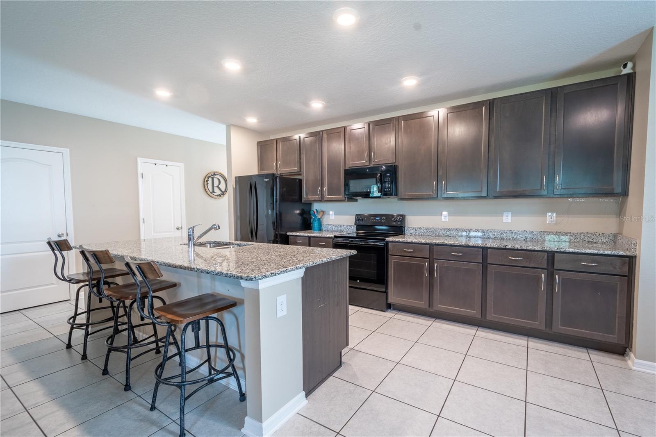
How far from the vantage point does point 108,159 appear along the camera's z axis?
430cm

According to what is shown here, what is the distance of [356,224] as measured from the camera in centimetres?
410

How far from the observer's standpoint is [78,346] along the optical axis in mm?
2633

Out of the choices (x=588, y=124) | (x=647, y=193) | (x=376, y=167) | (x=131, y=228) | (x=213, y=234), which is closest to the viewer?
(x=647, y=193)

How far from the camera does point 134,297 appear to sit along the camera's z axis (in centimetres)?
207

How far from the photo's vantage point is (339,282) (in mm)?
2189

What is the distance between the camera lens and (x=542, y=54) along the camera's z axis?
7.82 ft

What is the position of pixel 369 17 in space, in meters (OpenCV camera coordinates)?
(0.28, -1.36, 1.92)

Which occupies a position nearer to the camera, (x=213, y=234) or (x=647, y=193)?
(x=647, y=193)

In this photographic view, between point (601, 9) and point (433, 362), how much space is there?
107 inches

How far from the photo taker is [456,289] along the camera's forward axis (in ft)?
9.75

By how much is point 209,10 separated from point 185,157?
402 cm

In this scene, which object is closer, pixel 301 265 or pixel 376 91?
pixel 301 265

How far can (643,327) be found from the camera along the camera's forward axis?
2150mm

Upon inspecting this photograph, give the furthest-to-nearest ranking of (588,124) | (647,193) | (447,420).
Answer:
(588,124) → (647,193) → (447,420)

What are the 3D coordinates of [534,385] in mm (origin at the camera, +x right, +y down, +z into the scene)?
(1438, 1166, 1984)

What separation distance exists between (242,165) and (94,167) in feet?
6.80

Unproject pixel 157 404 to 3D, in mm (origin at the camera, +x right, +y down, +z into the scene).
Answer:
(-1093, 1193, 1824)

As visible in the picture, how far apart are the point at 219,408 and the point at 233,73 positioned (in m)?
2.74

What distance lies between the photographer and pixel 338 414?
172cm

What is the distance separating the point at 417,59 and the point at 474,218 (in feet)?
6.21

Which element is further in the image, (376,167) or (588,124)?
(376,167)

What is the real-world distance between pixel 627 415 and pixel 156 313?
2.86 meters
